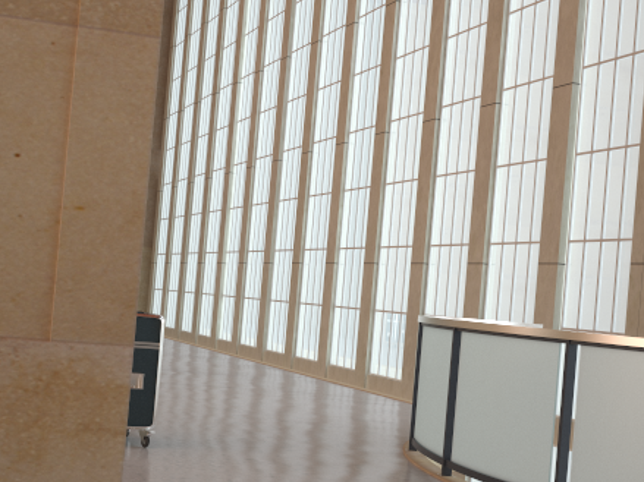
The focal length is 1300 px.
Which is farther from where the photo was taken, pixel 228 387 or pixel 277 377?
pixel 277 377

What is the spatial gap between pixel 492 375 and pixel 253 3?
3789 cm

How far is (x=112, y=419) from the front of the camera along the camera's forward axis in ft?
28.1

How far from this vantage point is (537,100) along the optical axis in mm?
26701

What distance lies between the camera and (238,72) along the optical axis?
5017 cm

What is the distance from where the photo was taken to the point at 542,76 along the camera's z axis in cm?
2662

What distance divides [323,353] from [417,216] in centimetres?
728

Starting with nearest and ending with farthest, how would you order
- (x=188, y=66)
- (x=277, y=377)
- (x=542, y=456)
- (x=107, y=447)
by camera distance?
(x=107, y=447) → (x=542, y=456) → (x=277, y=377) → (x=188, y=66)

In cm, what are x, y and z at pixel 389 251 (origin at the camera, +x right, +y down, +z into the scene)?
(176, 27, 3373)

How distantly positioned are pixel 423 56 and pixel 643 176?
11372 millimetres

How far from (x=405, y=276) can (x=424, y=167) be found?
9.32 ft

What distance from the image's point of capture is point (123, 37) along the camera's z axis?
864 cm

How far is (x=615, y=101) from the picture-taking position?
23.8 m

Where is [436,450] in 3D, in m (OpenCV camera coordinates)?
(1.32, 2.41, 14.86)

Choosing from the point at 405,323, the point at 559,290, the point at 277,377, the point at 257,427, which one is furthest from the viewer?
the point at 405,323

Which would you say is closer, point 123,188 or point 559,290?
point 123,188

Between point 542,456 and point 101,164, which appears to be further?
point 542,456

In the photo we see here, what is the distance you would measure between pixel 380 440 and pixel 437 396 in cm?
303

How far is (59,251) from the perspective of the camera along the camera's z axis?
27.8 feet

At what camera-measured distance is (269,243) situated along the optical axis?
43.9m

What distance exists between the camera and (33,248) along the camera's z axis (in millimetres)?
8458

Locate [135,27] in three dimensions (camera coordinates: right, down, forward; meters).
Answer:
(-1.24, -1.42, 8.67)

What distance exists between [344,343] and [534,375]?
23.8 metres
